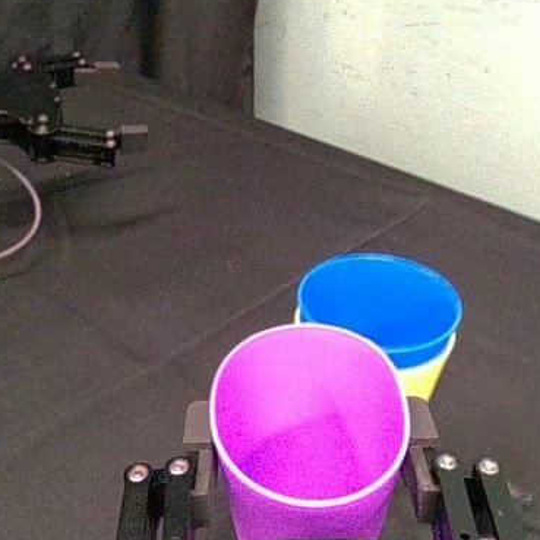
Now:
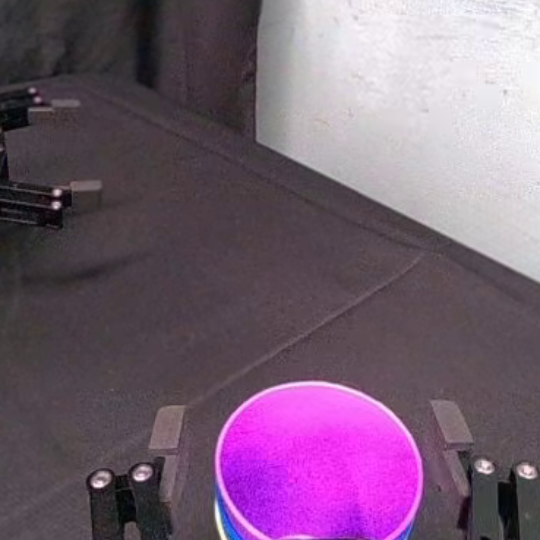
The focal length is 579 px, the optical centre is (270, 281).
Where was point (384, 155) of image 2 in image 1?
[375, 139]
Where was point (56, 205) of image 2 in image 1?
[111, 144]
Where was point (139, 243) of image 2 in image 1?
[169, 199]
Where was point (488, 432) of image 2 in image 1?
[498, 325]
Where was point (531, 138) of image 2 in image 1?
[513, 110]
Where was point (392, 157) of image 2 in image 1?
[384, 140]
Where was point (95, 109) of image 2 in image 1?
[108, 98]
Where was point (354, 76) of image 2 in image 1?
[345, 67]
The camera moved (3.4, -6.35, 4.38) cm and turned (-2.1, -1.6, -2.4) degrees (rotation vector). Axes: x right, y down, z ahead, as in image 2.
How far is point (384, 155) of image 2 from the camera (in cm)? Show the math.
Same point in image 1: (375, 139)
Lens distortion: small
Without the rotation = (375, 139) rotated by (2.1, 1.6, 2.4) degrees = (399, 120)
Disparity in y = 120 - 155 = -35 px
Pixels from centre = 120 - 281 = -161 px
Depth = (focal length * move down - pixels from centre * move ahead) / disparity = (579 * (-6.35) - (-161) * 4.38) / (-35) = (-3676.65 - (-705.18)) / (-35) = -2971.47 / (-35) = 84.9 cm
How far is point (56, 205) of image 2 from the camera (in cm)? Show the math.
Same point in image 1: (111, 144)
Lens distortion: small
Without the rotation = (111, 144) rotated by (2.1, 1.6, 2.4) degrees = (133, 116)
Disparity in y = 116 - 205 = -89 px
Pixels from centre = 116 - 281 = -165 px
Depth = (focal length * move down - pixels from centre * move ahead) / disparity = (579 * (-6.35) - (-165) * 4.38) / (-89) = (-3676.65 - (-722.7)) / (-89) = -2953.95 / (-89) = 33.2 cm
